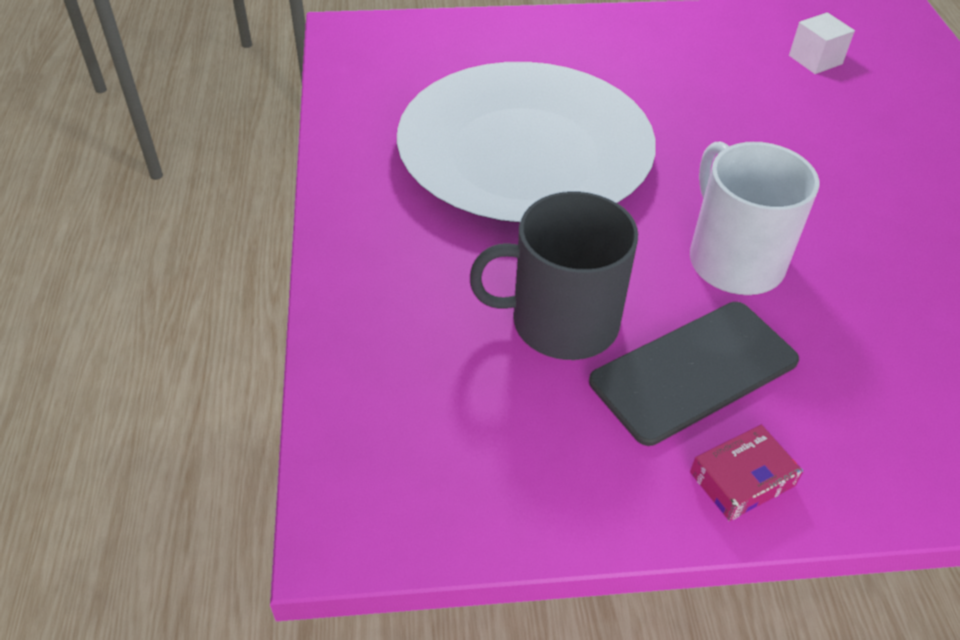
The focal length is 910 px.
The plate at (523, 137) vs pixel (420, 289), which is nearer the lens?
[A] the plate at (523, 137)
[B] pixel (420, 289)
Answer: B
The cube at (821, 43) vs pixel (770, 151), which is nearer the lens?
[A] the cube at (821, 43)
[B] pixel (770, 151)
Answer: B
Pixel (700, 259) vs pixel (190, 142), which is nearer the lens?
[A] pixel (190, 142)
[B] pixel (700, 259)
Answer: B
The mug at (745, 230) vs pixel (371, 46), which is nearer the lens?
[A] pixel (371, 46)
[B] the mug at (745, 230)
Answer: B
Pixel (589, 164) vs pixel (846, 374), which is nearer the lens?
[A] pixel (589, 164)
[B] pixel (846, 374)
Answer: B
